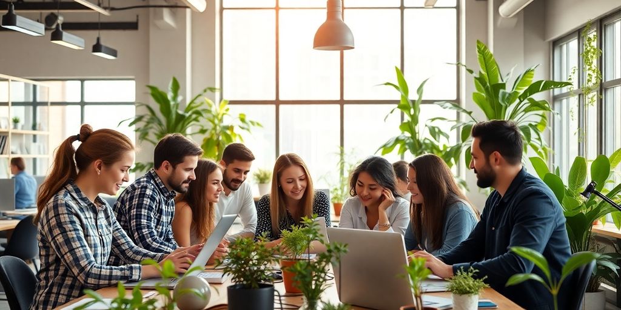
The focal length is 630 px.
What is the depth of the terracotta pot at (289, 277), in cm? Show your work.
Opposite edges: (288, 259), (293, 294)
Physical size ≈ 12.5 cm
Size in pixels = √((293 − 288)² + (294 − 259)²) = 35 px
Distance = focal length × physical size / size in pixels = 630 × 12.5 / 35 = 225.0 cm
